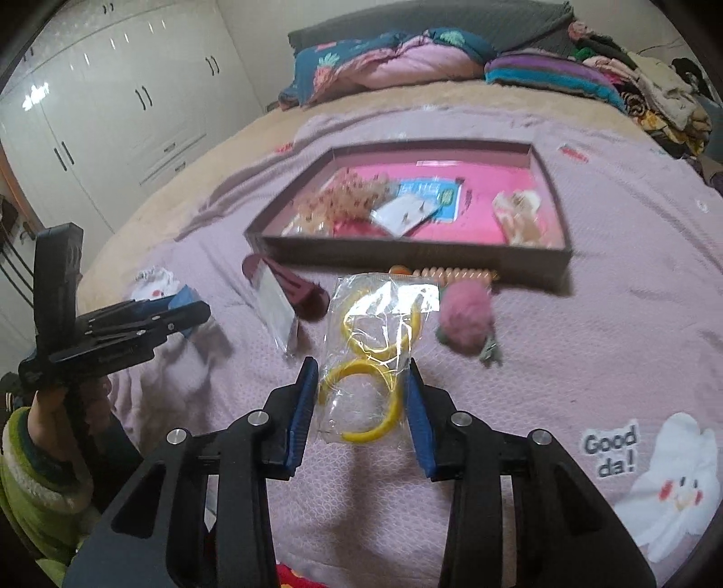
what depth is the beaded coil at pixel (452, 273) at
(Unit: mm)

192 millimetres

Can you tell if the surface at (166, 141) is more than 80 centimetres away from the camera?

Yes

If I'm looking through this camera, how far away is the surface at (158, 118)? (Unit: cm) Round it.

142 centimetres

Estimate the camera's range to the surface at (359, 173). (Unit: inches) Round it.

15 inches

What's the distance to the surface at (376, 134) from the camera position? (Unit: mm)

465 millimetres

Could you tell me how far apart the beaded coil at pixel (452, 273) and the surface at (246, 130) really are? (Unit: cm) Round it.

151 centimetres

